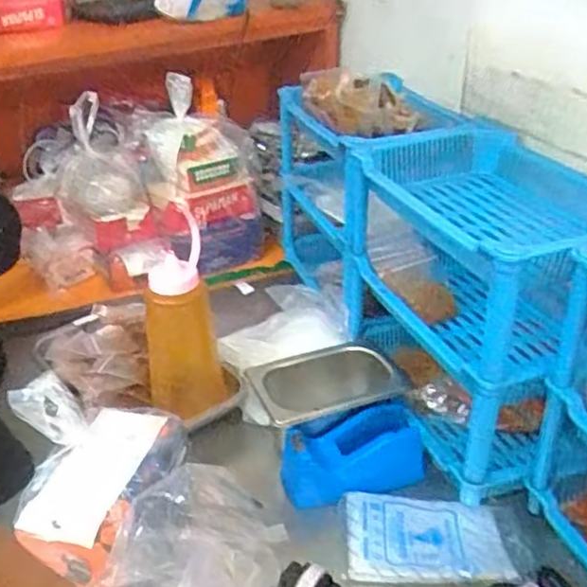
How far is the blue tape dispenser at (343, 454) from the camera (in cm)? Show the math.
Endpoints: (280, 474), (422, 439)
Physical size ≈ 16.5 cm
Size in the image = sqrt((422 - 280)^2 + (474 - 439)^2) = 146 px
Focal length ≈ 660 px
Distance = focal length * physical size / size in the image = 660 * 16.5 / 146 = 74.6 cm
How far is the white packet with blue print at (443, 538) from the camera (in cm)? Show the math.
Endpoints: (345, 538), (504, 538)
Physical size ≈ 16.3 cm
Size in the image = 504 - 345 = 159 px
Distance = focal length * physical size / size in the image = 660 * 16.3 / 159 = 67.7 cm
